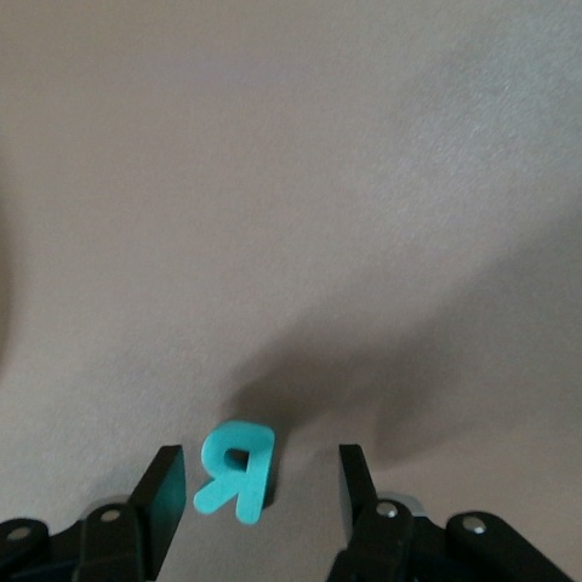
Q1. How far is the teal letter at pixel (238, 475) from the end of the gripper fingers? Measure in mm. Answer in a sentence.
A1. The separation between the fingertips and the teal letter at pixel (238, 475) measures 11mm.

